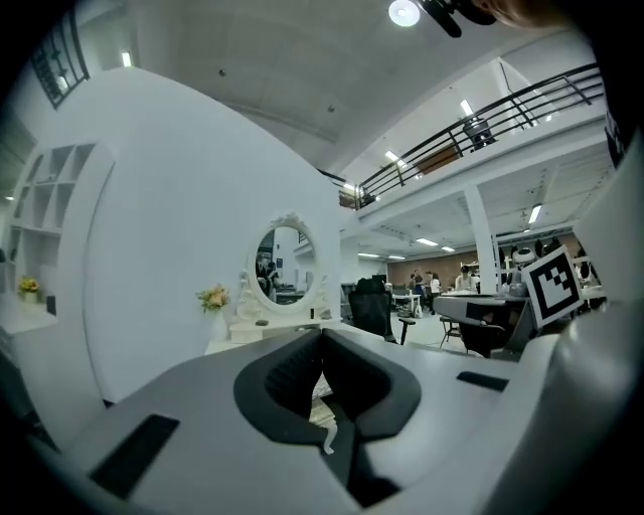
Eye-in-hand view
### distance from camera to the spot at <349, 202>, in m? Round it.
4.21

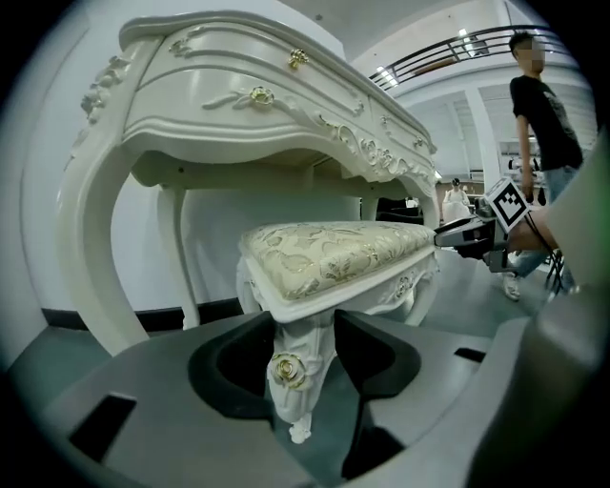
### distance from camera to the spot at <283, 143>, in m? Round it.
0.16

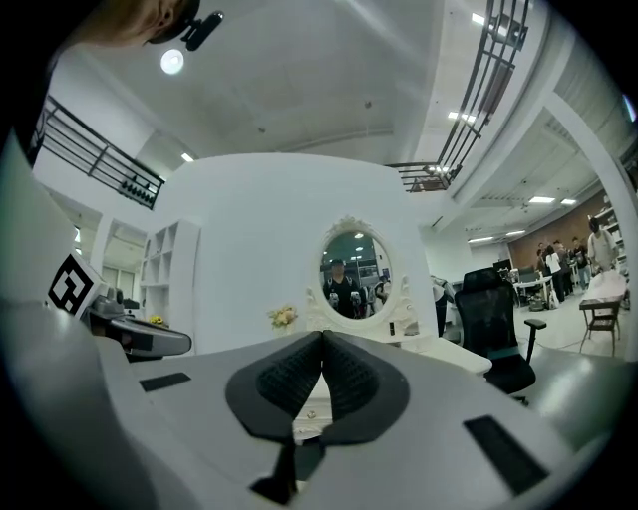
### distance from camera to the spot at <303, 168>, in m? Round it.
1.31

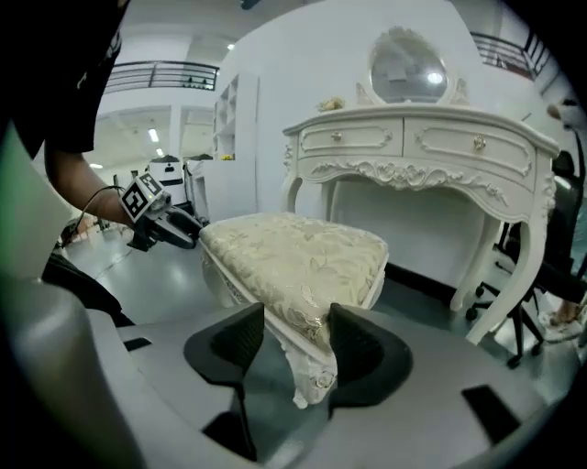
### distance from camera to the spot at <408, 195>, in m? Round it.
0.60

